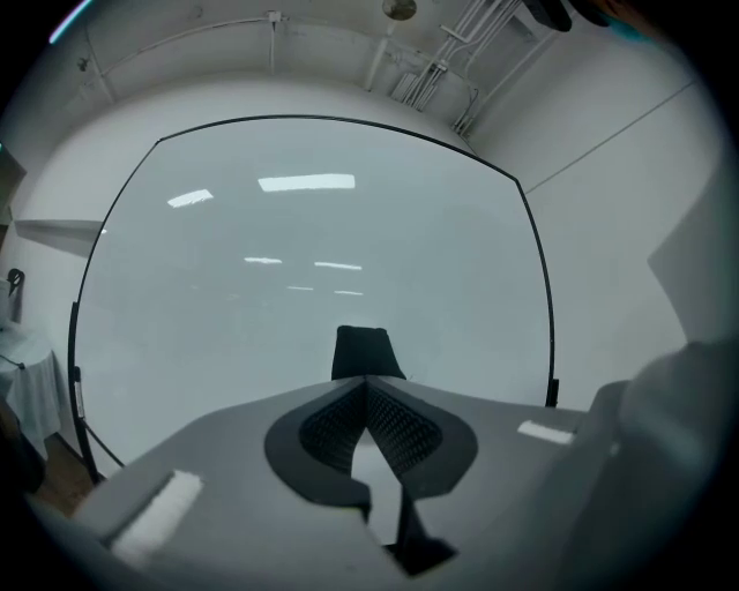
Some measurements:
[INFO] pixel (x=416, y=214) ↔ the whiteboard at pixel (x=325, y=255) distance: 0.17 m.
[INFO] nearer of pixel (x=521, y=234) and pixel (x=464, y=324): Pixel (x=464, y=324).
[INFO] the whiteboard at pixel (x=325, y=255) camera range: 0.23 m.
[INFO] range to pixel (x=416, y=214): 0.28 m.
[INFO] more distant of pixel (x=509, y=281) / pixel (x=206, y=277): Pixel (x=509, y=281).
